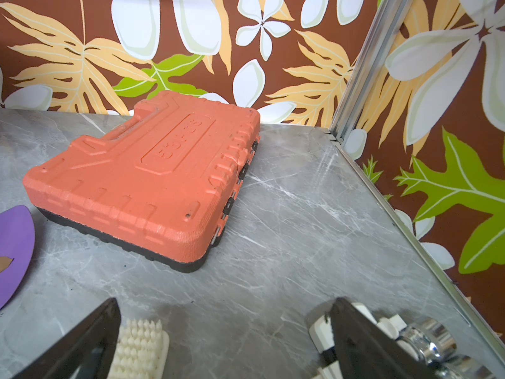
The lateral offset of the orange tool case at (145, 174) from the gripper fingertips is 8.1 cm to the left.
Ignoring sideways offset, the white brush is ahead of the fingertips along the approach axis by 1.8 cm.
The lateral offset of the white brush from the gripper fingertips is 5.4 cm to the left.
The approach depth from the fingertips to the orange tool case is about 13.6 cm.
